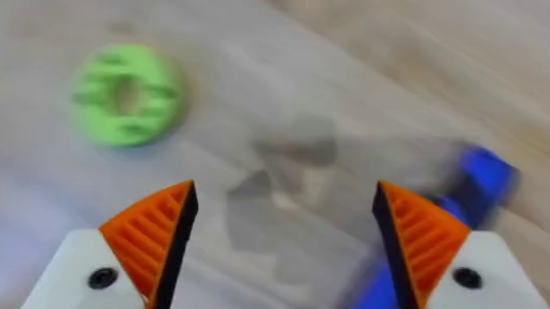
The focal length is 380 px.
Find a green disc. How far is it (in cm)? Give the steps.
Location: (127, 98)
Endpoints: (128, 45), (128, 145)
Size in pixels = 145 − 45 = 100 px
Physical size ≈ 8.8 cm
Depth = focal length × physical size / size in pixels = 380 × 8.8 / 100 = 33.4 cm
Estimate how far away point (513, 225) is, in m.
0.346
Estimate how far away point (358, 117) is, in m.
0.343
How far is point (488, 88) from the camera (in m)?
0.337
